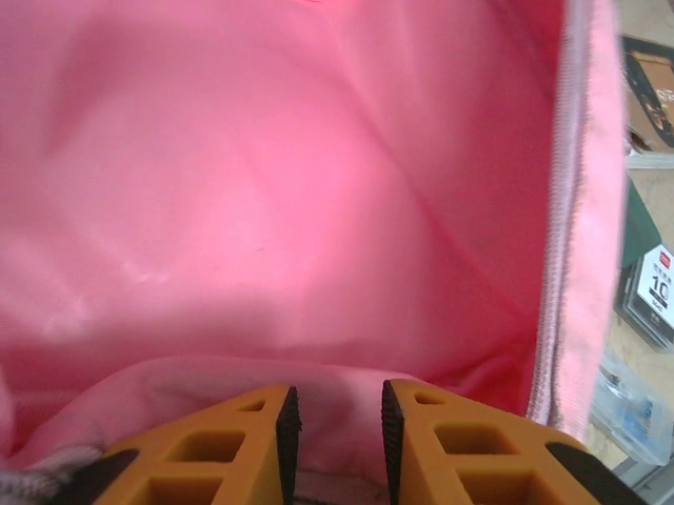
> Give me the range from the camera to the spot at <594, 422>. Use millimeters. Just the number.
256
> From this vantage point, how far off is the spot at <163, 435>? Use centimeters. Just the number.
6.9
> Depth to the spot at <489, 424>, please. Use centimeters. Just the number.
7.0
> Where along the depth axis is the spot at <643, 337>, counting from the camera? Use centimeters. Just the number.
30.4
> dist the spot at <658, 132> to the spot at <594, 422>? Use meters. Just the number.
0.271
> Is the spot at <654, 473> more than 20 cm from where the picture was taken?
yes
